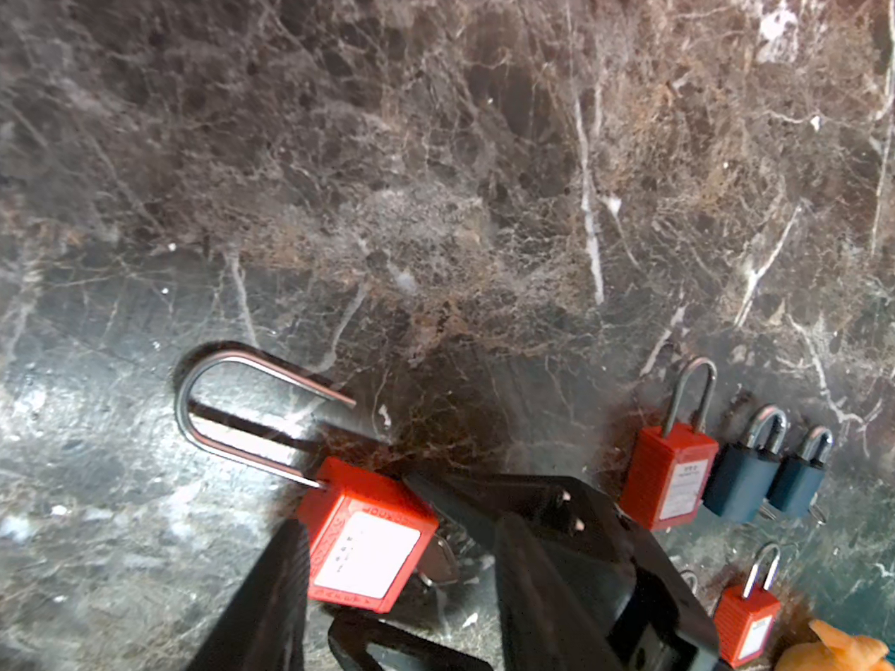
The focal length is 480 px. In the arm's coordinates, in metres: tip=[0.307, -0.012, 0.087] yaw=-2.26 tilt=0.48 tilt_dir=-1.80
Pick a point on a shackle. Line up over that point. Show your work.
Shackle: pixel (235, 355)
Where the gripper would land: (297, 378)
Error right in the picture ≈ -0.019 m
Error up in the picture ≈ 0.012 m
Picture right, in the arm's axes = (cos(yaw), sin(yaw)) = (cos(-2.26), sin(-2.26)) = (-0.636, -0.772)
Picture up, in the arm's axes = (-sin(yaw), cos(yaw)) = (0.772, -0.636)
Move = error right × picture right + error up × picture up = -0.019 × (-0.636, -0.772) + 0.012 × (0.772, -0.636) = (0.021, 0.007) m
Goal = tip + move = (0.307, -0.012) + (0.021, 0.007) = (0.328, -0.005) m
Length of the move = √(0.021² + 0.007²) = 0.022 m
Lined up already (within 0.02 m)? 0.022 ≥ 0.02, so no
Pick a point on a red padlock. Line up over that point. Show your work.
Red padlock: pixel (747, 608)
Where the gripper would land: (297, 378)
Error right in the picture ≈ 0.302 m
Error up in the picture ≈ -0.224 m
Picture right, in the arm's axes = (cos(yaw), sin(yaw)) = (cos(-2.26), sin(-2.26)) = (-0.636, -0.772)
Picture up, in the arm's axes = (-sin(yaw), cos(yaw)) = (0.772, -0.636)
Move = error right × picture right + error up × picture up = 0.302 × (-0.636, -0.772) + (-0.224) × (0.772, -0.636) = (-0.365, -0.091) m
Goal = tip + move = (0.307, -0.012) + (-0.365, -0.091) = (-0.058, -0.103) m
Length of the move = √((-0.365)² + (-0.091)²) = 0.376 m
Lined up already (within 0.02 m)? 0.376 ≥ 0.02, so no
